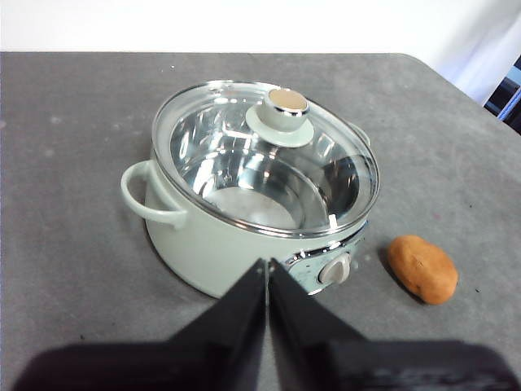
To reach the pot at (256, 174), the hand has to go left.
To reach the potato, the hand has to go right.
To reach the knob at (335, 272), the hand has to go right.
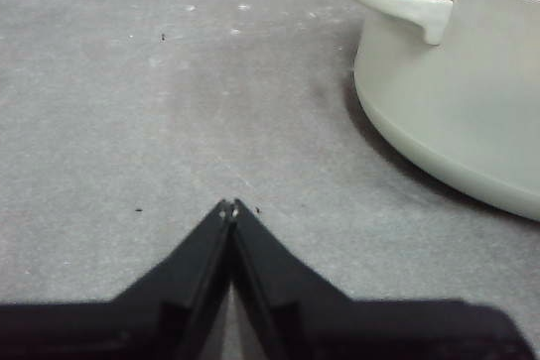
To reach the pot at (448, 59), the hand has to go right.
